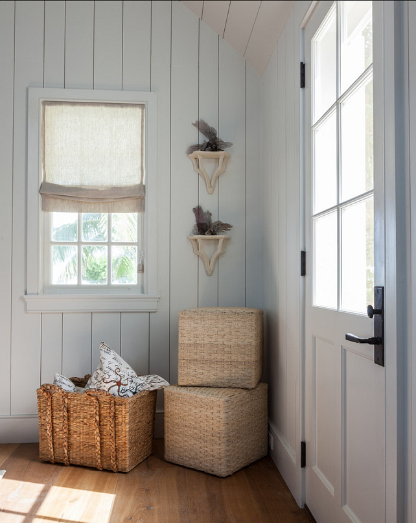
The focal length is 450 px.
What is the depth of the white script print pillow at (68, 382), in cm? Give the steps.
Edge pixels: (54, 374), (83, 392)
Actual size ≈ 18.8 cm
Apparent size = sqrt((83 - 54)^2 + (392 - 374)^2) = 34 px
Depth = focal length * actual size / apparent size = 450 * 18.8 / 34 = 248.8 cm
